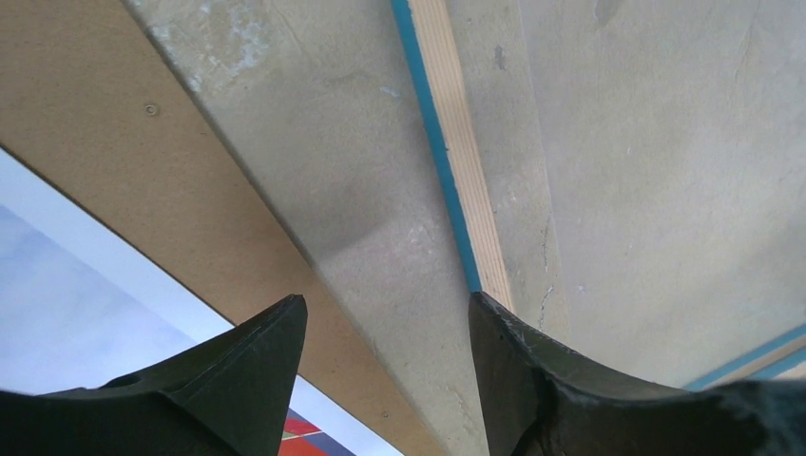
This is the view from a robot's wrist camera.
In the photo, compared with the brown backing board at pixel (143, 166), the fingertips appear lower.
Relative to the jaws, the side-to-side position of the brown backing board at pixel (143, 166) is 9.3 cm left.
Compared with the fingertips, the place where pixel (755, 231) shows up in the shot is higher.
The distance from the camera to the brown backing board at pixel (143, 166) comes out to 15.4 cm.
